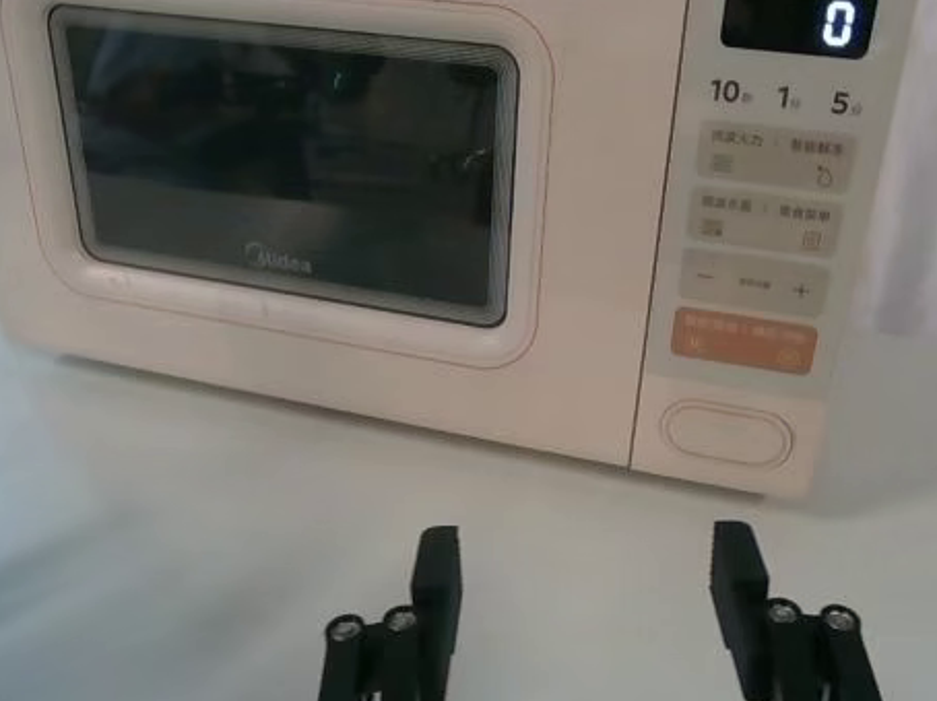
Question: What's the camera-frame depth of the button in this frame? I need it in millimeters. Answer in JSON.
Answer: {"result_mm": 359}

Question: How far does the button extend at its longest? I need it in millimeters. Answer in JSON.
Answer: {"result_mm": 57}

